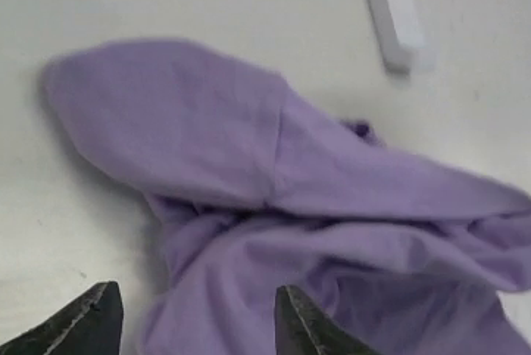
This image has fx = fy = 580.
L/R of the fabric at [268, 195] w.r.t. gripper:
Right.
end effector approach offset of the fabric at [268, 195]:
110 millimeters.
